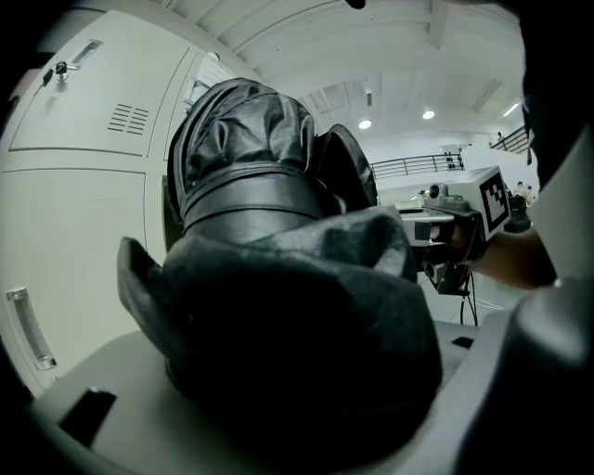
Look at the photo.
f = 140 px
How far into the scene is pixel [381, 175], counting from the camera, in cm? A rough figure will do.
515 centimeters
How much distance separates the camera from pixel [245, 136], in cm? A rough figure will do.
11 centimeters
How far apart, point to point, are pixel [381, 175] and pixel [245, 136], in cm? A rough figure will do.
673 centimeters
